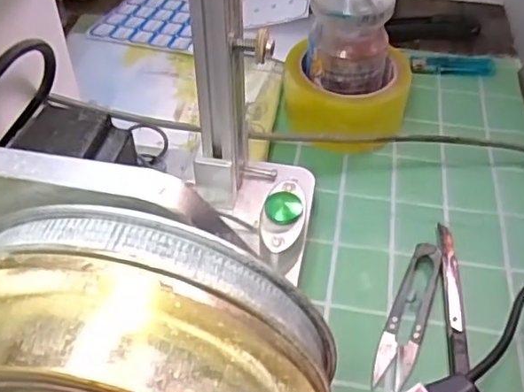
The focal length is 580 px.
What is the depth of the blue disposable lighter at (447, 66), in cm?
56.5
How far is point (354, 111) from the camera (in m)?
0.468
